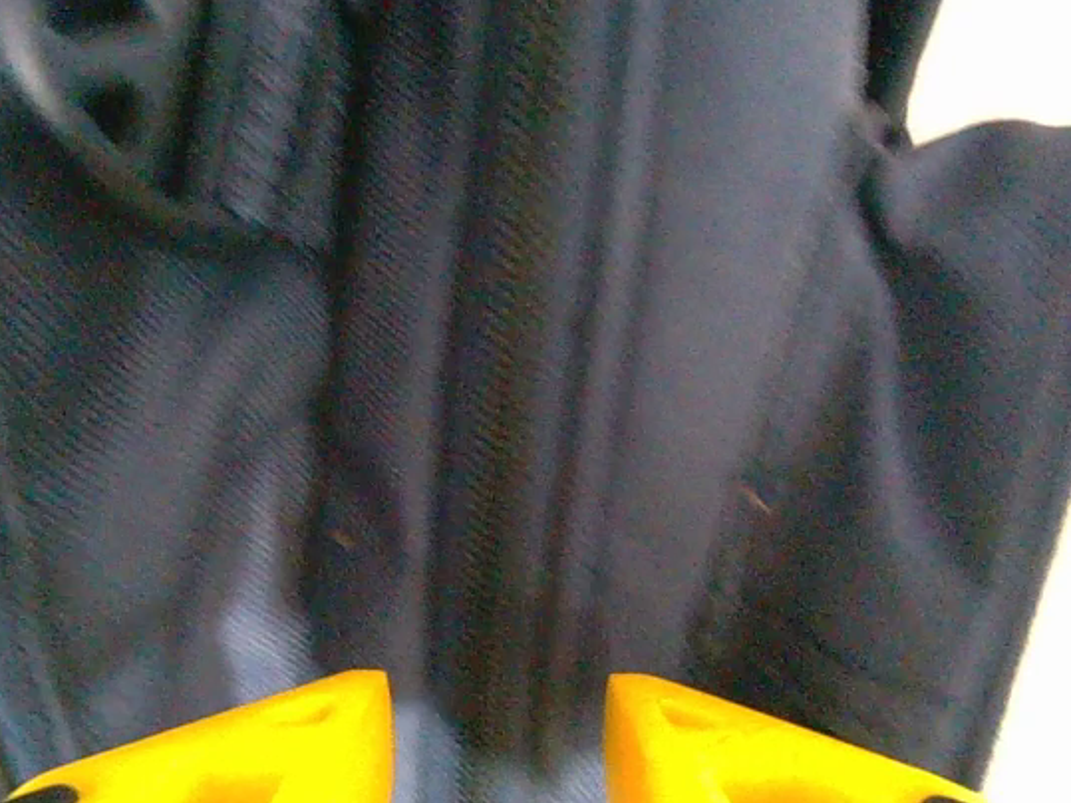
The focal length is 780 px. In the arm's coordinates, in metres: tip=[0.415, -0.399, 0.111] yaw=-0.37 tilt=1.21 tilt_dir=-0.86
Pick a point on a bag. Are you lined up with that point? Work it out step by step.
Bag: at (501, 352)
Where the gripper would land, going straight down: (499, 712)
Offset right in the picture ≈ 0.026 m
Offset up in the picture ≈ 0.034 m
Picture right, in the arm's axes = (cos(yaw), sin(yaw)) = (cos(-0.37), sin(-0.37)) = (0.932, -0.362)
Picture up, in the arm's axes = (-sin(yaw), cos(yaw)) = (0.362, 0.932)
Move = offset right * picture right + offset up * picture up = 0.026 * (0.932, -0.362) + 0.034 * (0.362, 0.932) = (0.037, 0.022) m
Goal = tip + move = (0.415, -0.399) + (0.037, 0.022) = (0.452, -0.377) m
Distance to move = sqrt(0.037^2 + 0.022^2) = 0.043 m
Lined up (within 0.02 m)? 0.043 >= 0.02, so no
